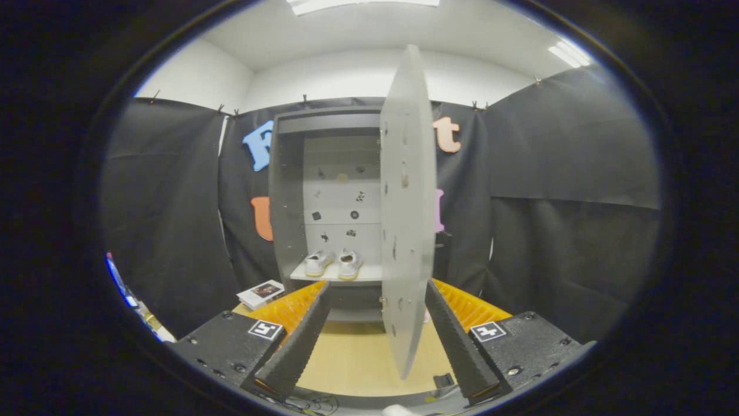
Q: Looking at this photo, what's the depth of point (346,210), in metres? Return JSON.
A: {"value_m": 0.834}
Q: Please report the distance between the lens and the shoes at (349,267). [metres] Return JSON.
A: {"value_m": 0.628}
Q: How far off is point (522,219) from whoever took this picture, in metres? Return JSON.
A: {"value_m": 0.785}
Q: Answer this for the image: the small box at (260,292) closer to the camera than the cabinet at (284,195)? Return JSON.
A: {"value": false}
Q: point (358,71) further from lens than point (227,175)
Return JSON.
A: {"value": true}
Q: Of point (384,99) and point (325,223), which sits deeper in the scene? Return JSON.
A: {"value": "point (384,99)"}
